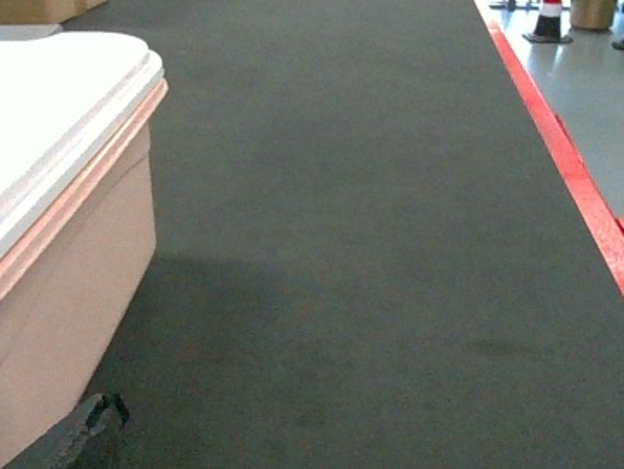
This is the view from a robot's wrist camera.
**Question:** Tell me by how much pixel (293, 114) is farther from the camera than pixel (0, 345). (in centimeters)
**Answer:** 56.4 cm

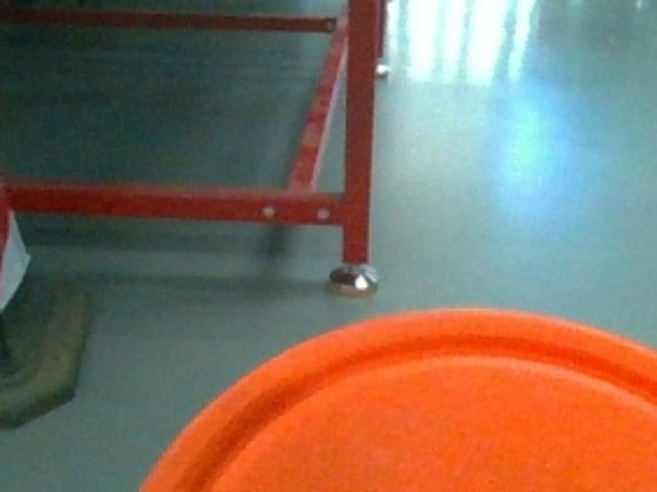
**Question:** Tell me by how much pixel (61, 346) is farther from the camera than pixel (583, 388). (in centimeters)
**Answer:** 116.1 cm

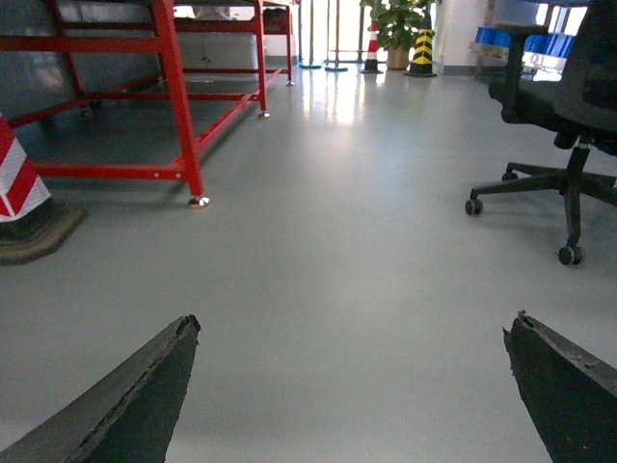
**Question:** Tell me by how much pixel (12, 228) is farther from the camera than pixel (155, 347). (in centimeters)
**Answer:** 107.3 cm

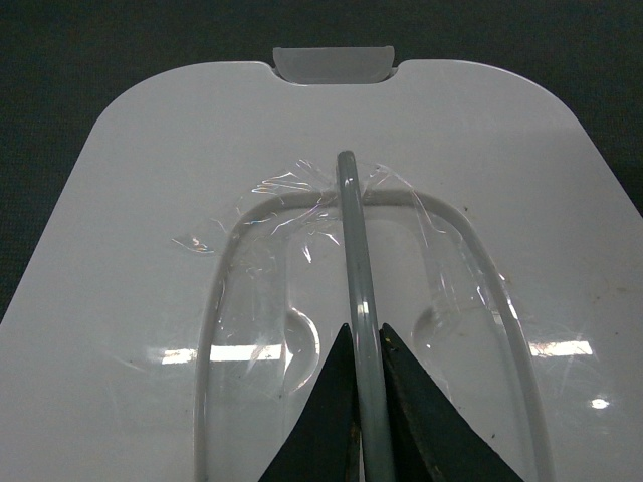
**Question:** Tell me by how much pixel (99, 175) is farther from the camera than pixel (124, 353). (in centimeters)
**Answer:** 3.9 cm

